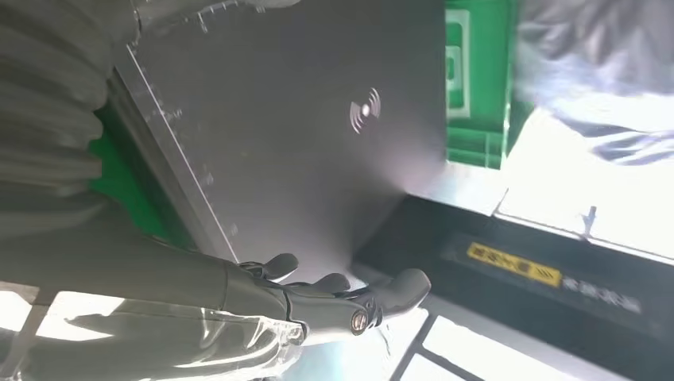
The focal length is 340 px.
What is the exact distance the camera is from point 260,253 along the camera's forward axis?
0.30 m

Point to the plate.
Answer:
(318, 119)

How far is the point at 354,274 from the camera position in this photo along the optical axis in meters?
0.43

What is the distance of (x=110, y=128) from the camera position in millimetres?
207
